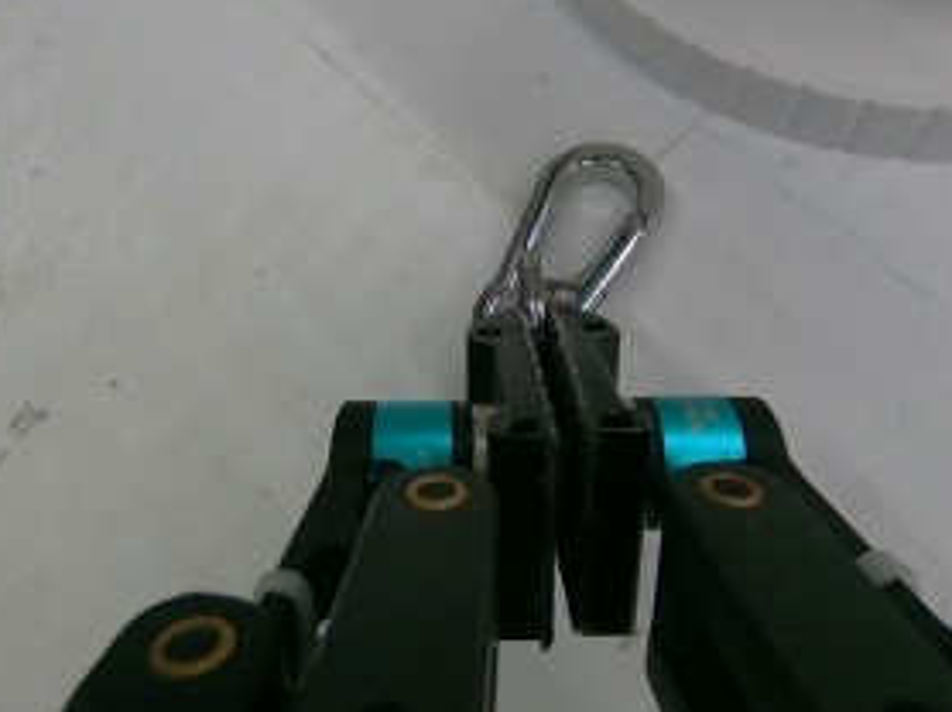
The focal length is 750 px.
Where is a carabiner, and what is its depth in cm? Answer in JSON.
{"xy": [597, 162], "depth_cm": 14.3}
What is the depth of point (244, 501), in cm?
14.2
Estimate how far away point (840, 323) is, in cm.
12.7
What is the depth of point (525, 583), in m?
0.07
